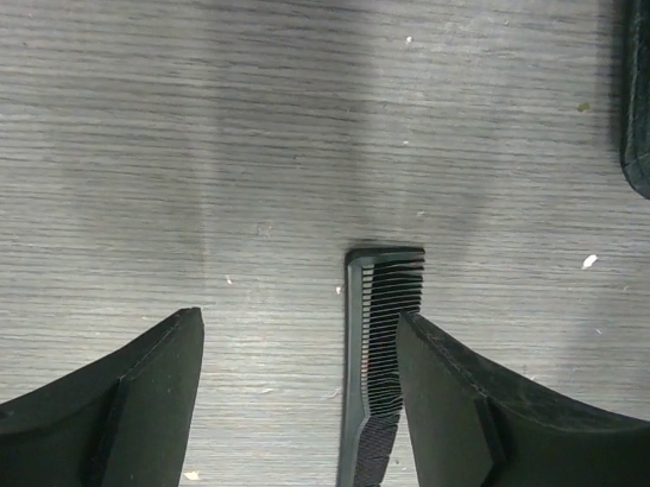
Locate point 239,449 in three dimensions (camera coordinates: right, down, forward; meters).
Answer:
(-0.038, 0.091, 0.221)

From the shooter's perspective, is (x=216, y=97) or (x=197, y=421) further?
(x=197, y=421)

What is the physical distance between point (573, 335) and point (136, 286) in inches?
6.06

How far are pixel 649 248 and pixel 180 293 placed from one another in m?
0.149

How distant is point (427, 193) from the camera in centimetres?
14.4

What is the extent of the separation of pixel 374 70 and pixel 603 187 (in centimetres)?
7.6

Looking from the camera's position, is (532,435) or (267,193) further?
(267,193)

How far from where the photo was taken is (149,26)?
0.111 metres

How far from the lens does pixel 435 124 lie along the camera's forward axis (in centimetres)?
13.1

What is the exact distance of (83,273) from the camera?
152 millimetres

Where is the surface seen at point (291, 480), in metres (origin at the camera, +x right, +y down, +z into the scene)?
(-0.016, 0.114, 0.242)

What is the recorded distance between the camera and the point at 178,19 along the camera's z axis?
111mm

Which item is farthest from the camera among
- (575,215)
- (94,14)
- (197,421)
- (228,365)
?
(197,421)

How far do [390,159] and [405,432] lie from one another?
13.6cm

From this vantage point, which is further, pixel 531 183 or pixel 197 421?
pixel 197 421

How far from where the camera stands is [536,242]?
0.159 m

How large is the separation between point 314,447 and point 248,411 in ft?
0.130

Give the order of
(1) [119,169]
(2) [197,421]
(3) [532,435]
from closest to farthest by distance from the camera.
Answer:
1. (3) [532,435]
2. (1) [119,169]
3. (2) [197,421]

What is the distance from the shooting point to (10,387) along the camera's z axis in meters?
0.183

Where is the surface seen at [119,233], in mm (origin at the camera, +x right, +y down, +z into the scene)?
(-59, -3, 144)

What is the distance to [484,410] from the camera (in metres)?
0.078

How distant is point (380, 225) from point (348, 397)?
0.269ft

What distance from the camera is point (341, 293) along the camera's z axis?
0.166 metres
